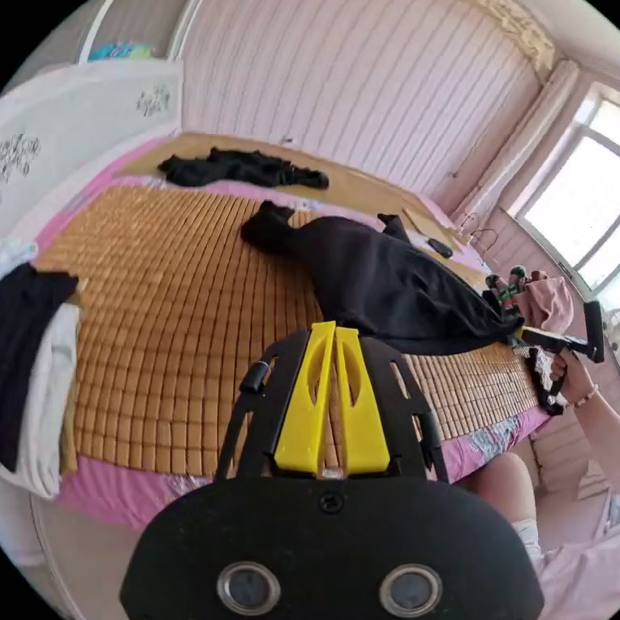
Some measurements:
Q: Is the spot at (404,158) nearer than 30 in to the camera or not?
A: no
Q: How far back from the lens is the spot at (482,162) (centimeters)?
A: 149.1 cm
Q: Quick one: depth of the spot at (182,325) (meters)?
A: 0.418 m
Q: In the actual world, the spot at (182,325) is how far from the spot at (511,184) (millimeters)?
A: 2655 mm
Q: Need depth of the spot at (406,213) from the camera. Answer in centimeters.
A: 127.4 cm
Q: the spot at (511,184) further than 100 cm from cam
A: yes
